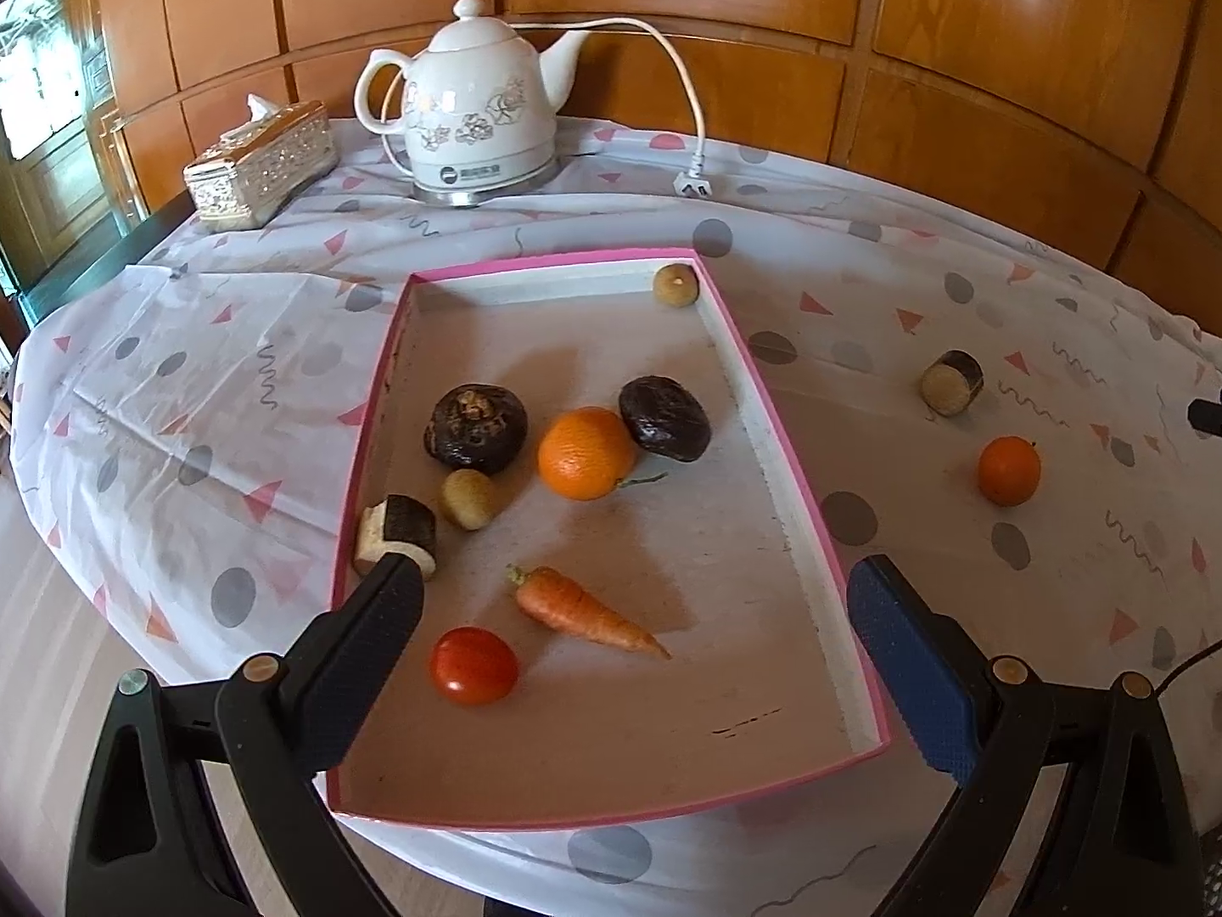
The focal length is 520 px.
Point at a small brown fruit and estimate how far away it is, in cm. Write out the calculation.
Position in the image: (468, 497)
Edges: (469, 469), (469, 531)
Size in pixels = 531 - 469 = 62 px
True size ≈ 2.5 cm
Distance = focal length × true size / size in pixels = 520 × 2.5 / 62 = 21.0 cm
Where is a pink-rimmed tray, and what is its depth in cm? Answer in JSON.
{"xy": [756, 398], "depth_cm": 24.5}
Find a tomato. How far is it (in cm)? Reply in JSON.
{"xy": [472, 664], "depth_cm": 15.4}
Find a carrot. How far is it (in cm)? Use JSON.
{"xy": [586, 612], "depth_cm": 17.7}
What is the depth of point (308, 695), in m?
0.058
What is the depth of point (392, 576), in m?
0.093
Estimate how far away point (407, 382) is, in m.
0.273
